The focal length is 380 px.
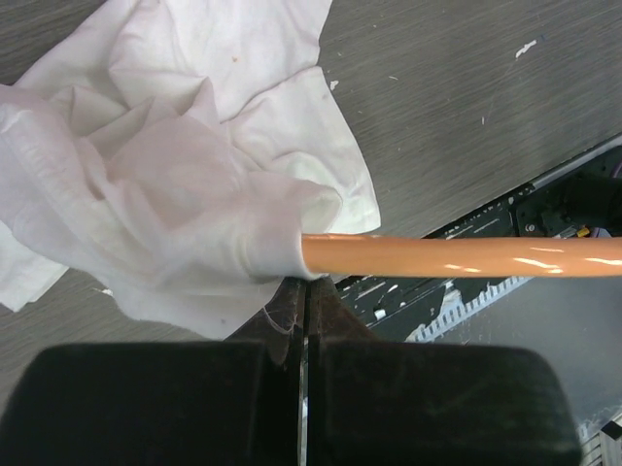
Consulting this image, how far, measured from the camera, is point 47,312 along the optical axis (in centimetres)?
32.6

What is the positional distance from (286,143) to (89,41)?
0.559ft

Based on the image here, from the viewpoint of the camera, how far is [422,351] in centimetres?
3.5

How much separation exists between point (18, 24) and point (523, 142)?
0.500 m

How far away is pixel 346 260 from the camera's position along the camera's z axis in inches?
4.71

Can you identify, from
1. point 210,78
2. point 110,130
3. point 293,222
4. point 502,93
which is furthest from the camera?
point 502,93

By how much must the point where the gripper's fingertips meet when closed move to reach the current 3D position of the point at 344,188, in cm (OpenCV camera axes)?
(3.6, -6.3, 23.4)

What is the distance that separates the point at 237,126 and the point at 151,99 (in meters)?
0.074

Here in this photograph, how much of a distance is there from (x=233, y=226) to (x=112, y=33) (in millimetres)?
242

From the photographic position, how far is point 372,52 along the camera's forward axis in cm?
36.4

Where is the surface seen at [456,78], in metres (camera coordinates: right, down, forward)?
(0.154, -0.166, 0.401)

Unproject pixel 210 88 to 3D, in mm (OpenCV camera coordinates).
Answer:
(-82, -119, 309)

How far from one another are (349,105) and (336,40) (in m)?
0.059

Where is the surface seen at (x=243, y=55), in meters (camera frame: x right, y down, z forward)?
(-0.058, -0.153, 0.323)

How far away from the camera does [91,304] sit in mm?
337

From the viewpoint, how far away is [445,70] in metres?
0.394

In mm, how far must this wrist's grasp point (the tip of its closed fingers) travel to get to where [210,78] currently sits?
237

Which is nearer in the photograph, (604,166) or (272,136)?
(272,136)

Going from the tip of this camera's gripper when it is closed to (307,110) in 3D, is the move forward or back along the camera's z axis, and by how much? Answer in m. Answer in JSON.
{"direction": "forward", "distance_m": 0.207}

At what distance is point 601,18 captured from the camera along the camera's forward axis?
44.5 centimetres

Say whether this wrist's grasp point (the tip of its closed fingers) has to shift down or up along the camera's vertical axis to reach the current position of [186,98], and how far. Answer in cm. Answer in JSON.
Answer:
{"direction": "up", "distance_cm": 12.6}

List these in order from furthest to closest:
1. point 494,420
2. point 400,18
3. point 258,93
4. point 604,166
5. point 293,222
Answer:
point 604,166 → point 400,18 → point 258,93 → point 293,222 → point 494,420

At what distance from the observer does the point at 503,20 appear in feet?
1.321

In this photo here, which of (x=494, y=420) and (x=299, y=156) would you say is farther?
(x=299, y=156)

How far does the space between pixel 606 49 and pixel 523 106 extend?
5.43 inches

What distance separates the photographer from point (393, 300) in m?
0.446

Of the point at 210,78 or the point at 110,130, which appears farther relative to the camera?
the point at 210,78
